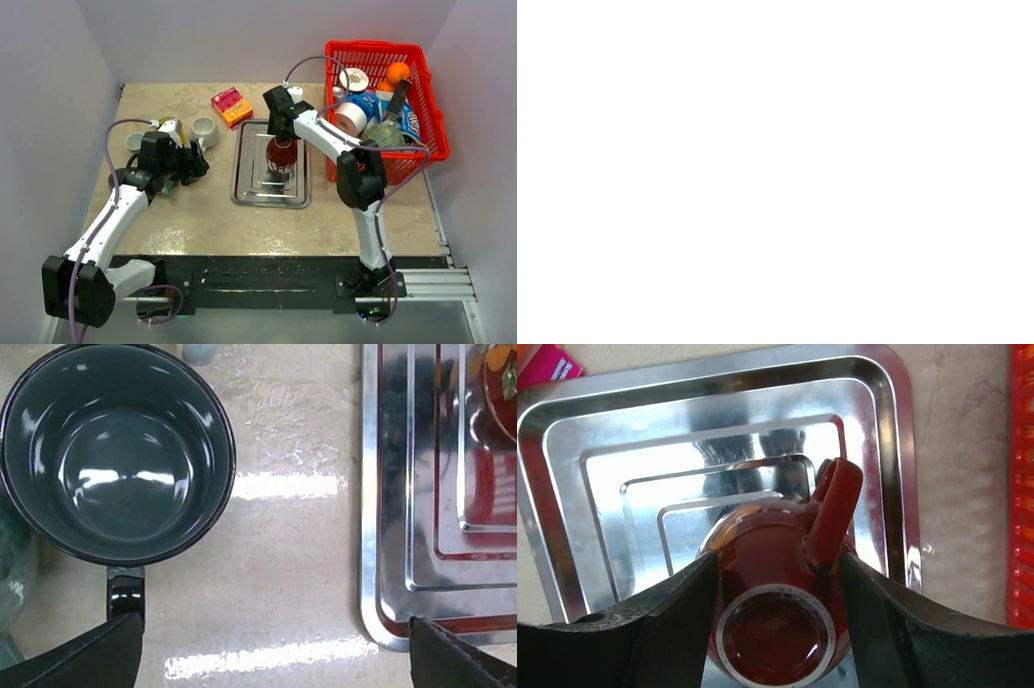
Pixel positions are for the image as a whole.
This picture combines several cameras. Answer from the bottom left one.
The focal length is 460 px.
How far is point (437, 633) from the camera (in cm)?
12.4
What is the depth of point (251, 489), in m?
0.29
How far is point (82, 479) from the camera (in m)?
0.25
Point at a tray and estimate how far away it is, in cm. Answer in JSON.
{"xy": [409, 498], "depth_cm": 32.3}
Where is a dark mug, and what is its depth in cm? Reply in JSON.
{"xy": [114, 451], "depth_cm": 25.0}
